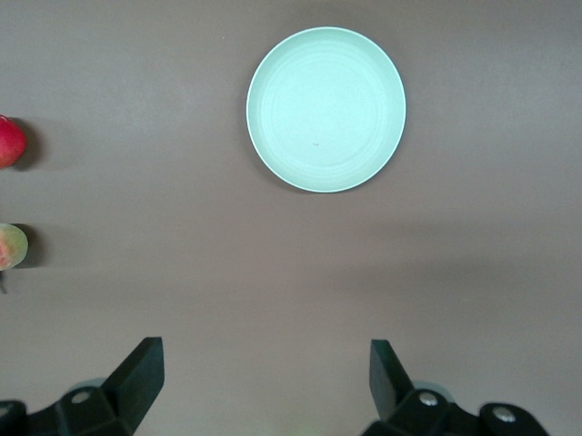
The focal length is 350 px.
How much distance separates the camera from the green plate @ (326, 109), in millimeters?
515 mm

Report the depth value at the surface at (187, 116). [millimeters]
518 mm

What's the camera depth reading for the surface at (416, 90), in millimeters?
511 mm

So how far away from us is the surface at (90, 286) in this picture, in millimeters?
565 mm

How much distance separates the camera from the surface at (159, 184), in millimeters?
536 mm

Estimate the camera's range to the surface at (120, 166). [millimeters]
531 mm

Compute the norm of the vector from the green plate @ (326, 109) to the surface at (416, 90). [millimeters]
134 mm

How far away from the viewer does the surface at (74, 341) sit, in millimeters?
580 mm

